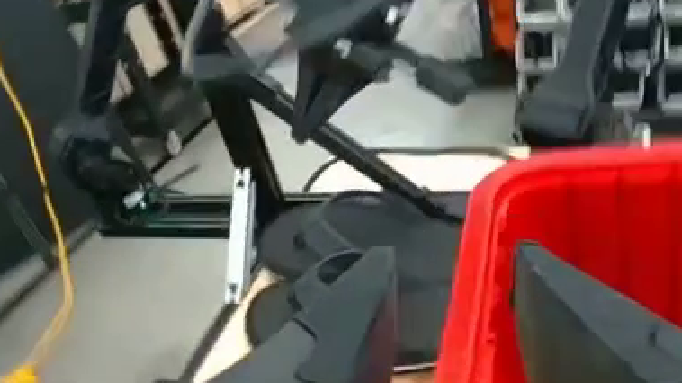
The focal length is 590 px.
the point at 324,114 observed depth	16.4 in
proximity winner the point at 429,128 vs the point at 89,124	the point at 89,124
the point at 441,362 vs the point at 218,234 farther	the point at 218,234
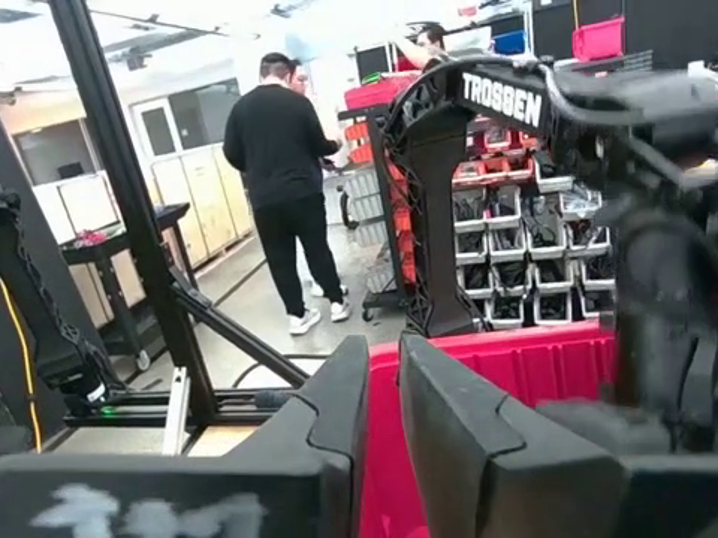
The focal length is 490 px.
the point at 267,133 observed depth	94.4 in
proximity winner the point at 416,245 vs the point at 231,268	the point at 416,245
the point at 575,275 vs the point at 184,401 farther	the point at 575,275
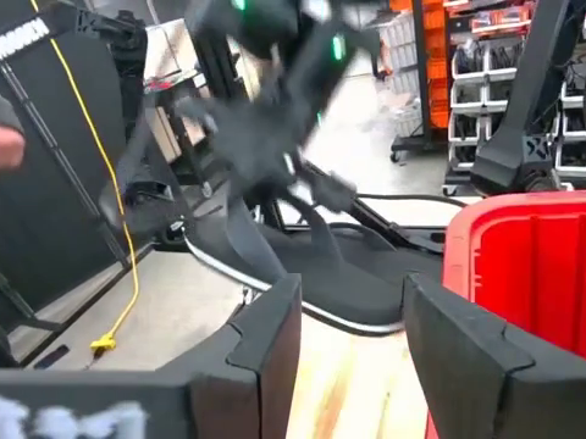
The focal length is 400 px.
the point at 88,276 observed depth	92.0 in
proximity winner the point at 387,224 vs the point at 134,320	the point at 387,224
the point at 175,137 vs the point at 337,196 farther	the point at 175,137
